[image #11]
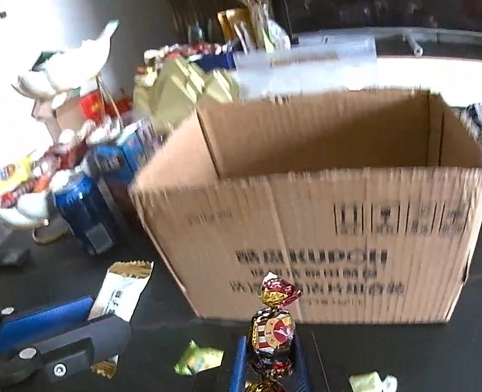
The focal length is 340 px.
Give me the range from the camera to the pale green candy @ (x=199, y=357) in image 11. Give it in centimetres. ~25.6 cm
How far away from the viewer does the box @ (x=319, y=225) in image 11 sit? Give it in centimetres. ~19.7 cm
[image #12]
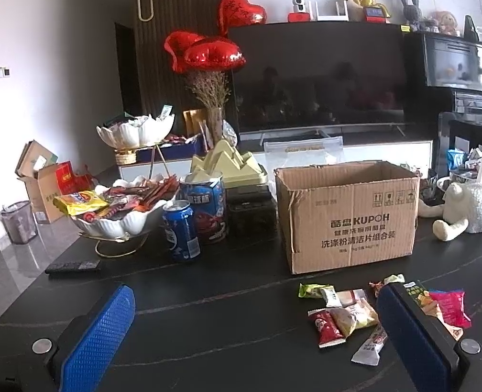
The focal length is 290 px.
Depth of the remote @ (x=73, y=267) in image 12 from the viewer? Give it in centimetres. ~55.3 cm
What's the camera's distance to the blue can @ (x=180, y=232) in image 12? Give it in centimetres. ~54.0 cm
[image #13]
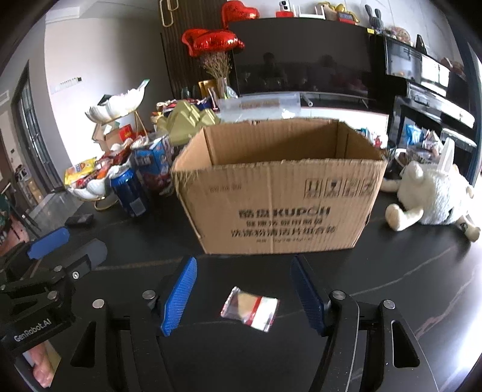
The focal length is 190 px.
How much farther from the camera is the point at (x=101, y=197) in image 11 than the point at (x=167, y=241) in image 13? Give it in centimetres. 11.4 cm
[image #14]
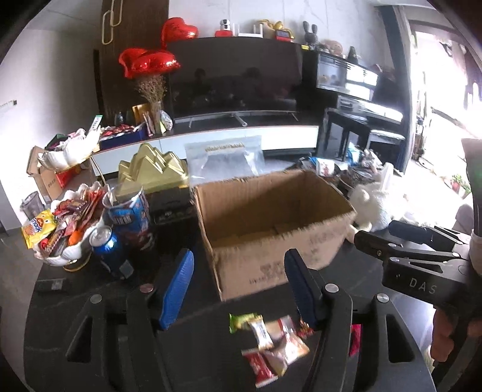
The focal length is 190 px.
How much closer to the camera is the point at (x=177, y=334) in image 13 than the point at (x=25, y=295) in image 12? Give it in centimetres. 29.3 cm
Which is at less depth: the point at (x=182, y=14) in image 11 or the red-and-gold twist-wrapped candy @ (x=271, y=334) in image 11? the red-and-gold twist-wrapped candy @ (x=271, y=334) in image 11
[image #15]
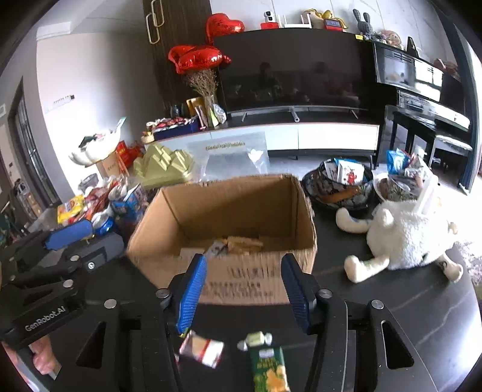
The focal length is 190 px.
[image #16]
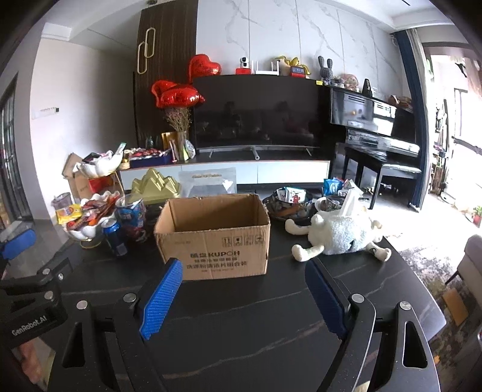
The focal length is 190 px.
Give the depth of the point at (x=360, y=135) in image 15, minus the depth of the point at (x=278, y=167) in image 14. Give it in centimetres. -41.4 cm
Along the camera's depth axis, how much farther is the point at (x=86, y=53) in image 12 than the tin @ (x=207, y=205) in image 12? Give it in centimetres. ~220.1 cm
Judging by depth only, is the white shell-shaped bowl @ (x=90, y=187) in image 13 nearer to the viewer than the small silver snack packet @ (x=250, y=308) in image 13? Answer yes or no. no
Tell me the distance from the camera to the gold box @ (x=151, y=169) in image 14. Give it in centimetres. ~41.3 cm
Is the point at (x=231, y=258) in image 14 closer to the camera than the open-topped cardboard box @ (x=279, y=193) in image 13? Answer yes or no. no
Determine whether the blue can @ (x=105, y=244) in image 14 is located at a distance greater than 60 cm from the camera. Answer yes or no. no
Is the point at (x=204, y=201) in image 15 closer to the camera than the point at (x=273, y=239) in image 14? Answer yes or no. no
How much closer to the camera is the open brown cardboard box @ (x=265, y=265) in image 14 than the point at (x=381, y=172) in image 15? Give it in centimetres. 95.1 cm
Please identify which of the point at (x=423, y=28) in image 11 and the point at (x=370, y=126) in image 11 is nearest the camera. the point at (x=370, y=126) in image 11
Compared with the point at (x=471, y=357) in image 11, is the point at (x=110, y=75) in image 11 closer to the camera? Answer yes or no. no
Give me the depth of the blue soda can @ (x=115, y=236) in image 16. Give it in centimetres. ~43.1 cm
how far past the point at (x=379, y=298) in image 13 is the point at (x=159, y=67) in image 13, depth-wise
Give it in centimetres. ~230.4 cm
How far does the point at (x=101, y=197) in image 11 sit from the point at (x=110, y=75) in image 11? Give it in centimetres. ~275.1 cm
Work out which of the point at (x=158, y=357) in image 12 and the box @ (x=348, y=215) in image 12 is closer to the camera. the point at (x=158, y=357) in image 12
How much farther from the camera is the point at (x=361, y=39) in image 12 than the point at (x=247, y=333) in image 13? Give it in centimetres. 140.7 cm
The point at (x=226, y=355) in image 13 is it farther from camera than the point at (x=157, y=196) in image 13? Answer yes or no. no
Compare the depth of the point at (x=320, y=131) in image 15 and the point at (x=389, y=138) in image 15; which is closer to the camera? the point at (x=320, y=131) in image 15
